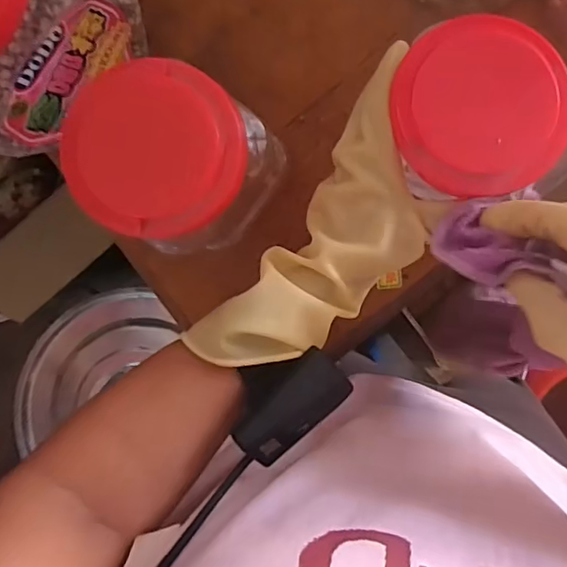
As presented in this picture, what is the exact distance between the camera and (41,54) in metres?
0.349

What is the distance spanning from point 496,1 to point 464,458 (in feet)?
1.257

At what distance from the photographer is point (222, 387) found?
1.068ft

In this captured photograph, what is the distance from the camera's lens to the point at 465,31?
28.2 cm

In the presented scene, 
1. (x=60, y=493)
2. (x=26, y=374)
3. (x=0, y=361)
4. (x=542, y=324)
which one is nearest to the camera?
(x=542, y=324)

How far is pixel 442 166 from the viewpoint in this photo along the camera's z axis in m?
0.297

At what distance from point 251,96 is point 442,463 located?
340mm

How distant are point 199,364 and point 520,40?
0.924 feet

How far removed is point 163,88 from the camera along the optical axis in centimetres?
31.9

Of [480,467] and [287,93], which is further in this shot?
[287,93]

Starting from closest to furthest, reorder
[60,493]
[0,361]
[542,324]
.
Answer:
[542,324] < [60,493] < [0,361]

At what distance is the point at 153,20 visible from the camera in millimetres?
456

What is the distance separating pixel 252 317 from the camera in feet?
1.019

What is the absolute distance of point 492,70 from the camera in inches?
11.10

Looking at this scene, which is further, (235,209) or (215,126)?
(235,209)

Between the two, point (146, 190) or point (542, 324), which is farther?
point (146, 190)

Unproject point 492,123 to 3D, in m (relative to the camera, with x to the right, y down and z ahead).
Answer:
(0.129, -0.098, 0.286)

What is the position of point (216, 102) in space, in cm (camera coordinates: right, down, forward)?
(-4.2, -11.7, 31.8)

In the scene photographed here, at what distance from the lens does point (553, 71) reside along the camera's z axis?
0.280 metres

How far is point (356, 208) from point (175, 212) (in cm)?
11.6

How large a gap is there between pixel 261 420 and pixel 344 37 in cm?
34.5

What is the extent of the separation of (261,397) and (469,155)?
7.68 inches

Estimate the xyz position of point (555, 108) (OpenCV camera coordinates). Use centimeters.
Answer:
(16.8, -10.8, 28.0)
